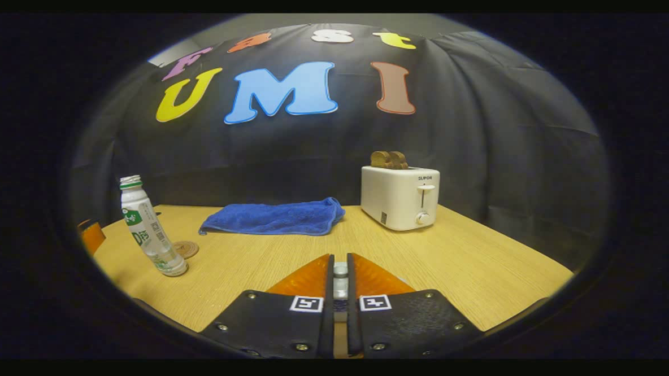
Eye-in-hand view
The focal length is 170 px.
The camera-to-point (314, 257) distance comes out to 0.26m.
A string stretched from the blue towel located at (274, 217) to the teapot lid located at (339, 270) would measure 0.31m.
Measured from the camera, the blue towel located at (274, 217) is 0.38m away.
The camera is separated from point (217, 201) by 0.51m.
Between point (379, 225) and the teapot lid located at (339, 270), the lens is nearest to the teapot lid located at (339, 270).
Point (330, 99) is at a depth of 0.45m.
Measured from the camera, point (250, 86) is 0.40m away.
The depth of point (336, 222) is 0.39m.
